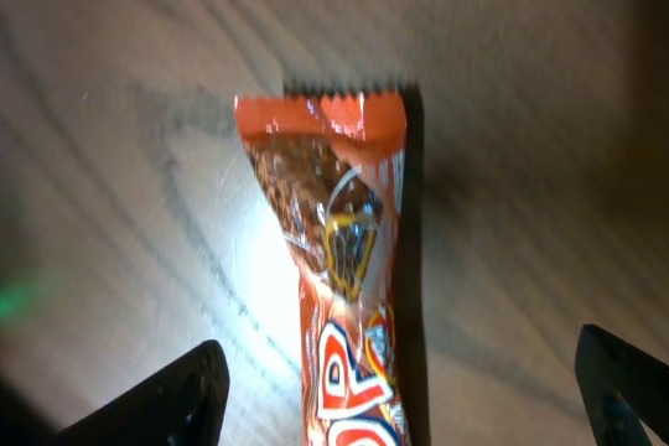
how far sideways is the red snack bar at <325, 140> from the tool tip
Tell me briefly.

Around 1.9cm left.

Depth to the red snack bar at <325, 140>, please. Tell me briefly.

Close to 11.7cm.

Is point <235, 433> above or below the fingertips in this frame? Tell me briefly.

In the frame, point <235, 433> is below the fingertips.

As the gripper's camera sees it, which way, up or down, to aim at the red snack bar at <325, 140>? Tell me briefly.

Go up to aim at the red snack bar at <325, 140>.

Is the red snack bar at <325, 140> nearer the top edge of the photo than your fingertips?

Yes.

